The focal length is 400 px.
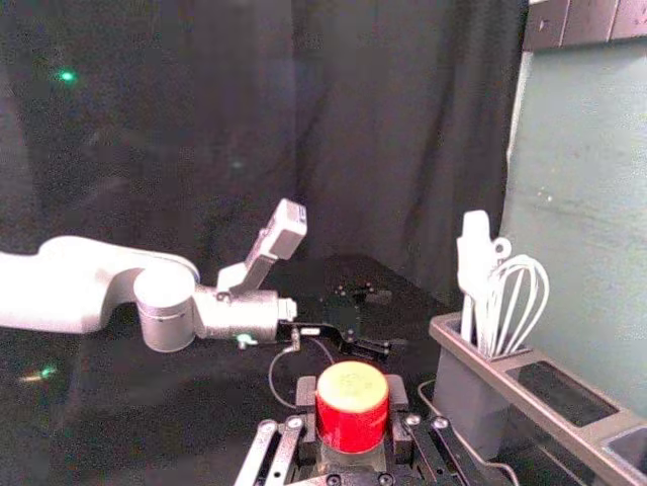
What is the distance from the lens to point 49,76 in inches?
25.84

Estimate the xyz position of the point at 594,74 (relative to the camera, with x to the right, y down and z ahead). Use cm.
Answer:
(50.4, -31.4, 73.0)

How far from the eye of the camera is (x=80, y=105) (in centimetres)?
68.2

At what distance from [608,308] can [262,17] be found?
0.848 metres

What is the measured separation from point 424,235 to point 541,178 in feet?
0.927

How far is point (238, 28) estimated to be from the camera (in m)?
0.705

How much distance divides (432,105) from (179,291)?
69.2 centimetres

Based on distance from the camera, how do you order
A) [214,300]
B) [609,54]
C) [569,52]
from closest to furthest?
[214,300], [609,54], [569,52]

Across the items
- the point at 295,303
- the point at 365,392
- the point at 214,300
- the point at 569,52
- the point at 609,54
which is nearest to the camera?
the point at 365,392

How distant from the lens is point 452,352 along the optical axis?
0.360 meters

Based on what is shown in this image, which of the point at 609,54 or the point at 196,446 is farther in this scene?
the point at 609,54

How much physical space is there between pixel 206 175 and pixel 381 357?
51.6cm

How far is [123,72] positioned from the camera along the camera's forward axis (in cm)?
68.2

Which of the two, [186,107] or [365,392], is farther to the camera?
[186,107]

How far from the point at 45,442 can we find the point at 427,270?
2.734 ft

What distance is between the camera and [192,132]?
2.444 ft

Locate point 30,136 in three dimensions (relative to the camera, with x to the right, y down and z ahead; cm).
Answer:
(-50.3, -18.6, 67.9)

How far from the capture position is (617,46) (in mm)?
692

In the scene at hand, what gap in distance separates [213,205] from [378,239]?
0.396 metres

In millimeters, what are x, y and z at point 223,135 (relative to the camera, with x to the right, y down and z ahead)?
(-190, -209, 762)

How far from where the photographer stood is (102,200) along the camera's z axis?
0.746m

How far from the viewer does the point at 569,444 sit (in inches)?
9.84

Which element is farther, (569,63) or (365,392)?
(569,63)
